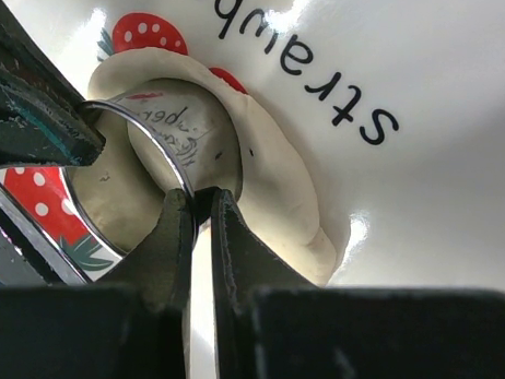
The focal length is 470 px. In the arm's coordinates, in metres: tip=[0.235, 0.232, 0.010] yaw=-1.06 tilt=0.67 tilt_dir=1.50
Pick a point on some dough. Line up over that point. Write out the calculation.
Dough: at (279, 209)
Going straight down, the gripper lands at: (238, 170)
Offset right in the picture ~ 0.021 m
Offset up in the picture ~ 0.000 m
Picture right, in the arm's axes = (cos(yaw), sin(yaw)) = (cos(-1.06), sin(-1.06)) = (0.489, -0.872)
Picture up, in the arm's axes = (-sin(yaw), cos(yaw)) = (0.872, 0.489)
Move = offset right * picture right + offset up * picture up = 0.021 * (0.489, -0.872) + 0.000 * (0.872, 0.489) = (0.010, -0.018) m
New position = tip + move = (0.235, 0.232) + (0.010, -0.018) = (0.245, 0.214) m
Length of the move = sqrt(0.010**2 + (-0.018)**2) = 0.021 m
Lined up to begin with (within 0.02 m)? 0.021 >= 0.02, so no
